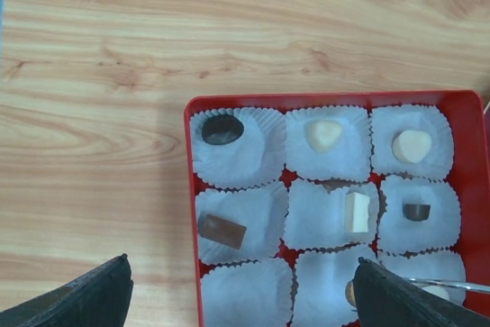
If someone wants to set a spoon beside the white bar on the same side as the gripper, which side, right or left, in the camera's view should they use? left
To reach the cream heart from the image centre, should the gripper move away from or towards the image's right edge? towards
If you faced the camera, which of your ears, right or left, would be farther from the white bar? right
